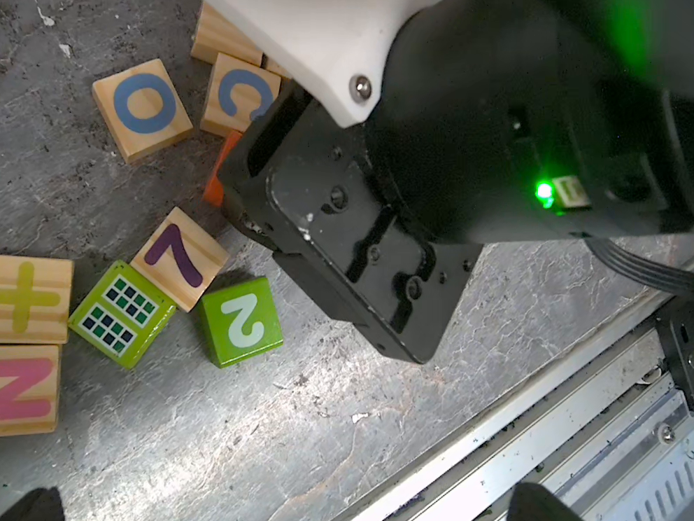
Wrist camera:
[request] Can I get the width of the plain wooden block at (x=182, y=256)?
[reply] about 2.9cm
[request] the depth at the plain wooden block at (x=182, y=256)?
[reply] about 19.0cm
